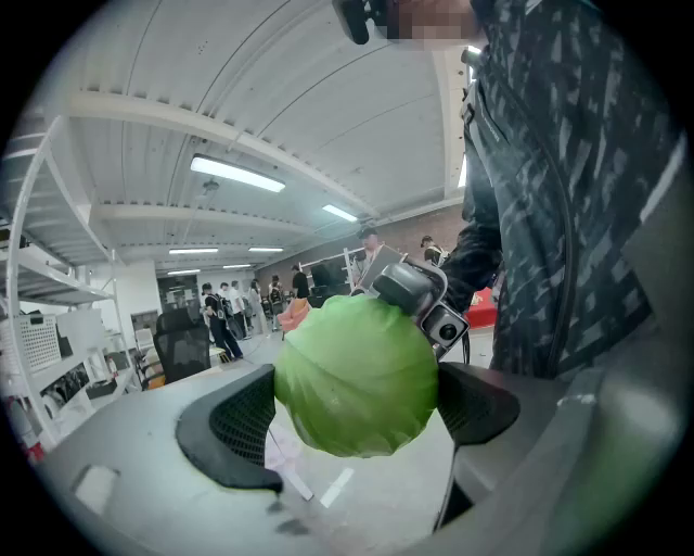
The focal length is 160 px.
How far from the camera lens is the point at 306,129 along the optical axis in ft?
4.74

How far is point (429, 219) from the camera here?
147.65 inches

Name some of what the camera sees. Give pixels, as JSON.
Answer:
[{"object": "cabbage", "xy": [358, 368]}]

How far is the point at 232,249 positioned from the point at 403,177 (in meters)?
4.97

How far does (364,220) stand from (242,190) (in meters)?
3.06

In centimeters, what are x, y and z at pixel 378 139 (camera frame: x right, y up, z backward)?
(44.0, 180.0, -176.5)

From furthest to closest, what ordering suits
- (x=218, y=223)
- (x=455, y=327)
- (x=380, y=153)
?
(x=218, y=223)
(x=380, y=153)
(x=455, y=327)

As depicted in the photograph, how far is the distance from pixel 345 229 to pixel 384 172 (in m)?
2.21

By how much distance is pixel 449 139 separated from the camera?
1597 mm

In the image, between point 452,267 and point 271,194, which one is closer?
point 452,267

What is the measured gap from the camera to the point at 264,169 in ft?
6.33

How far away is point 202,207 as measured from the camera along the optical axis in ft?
7.50

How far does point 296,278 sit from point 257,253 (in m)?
2.10

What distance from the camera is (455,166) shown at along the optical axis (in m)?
2.45

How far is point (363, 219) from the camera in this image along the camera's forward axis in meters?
4.33

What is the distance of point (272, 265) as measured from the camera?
557.2 cm

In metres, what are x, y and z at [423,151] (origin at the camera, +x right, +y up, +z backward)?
(1.202, 1.929, -2.029)

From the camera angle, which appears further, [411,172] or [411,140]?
[411,172]
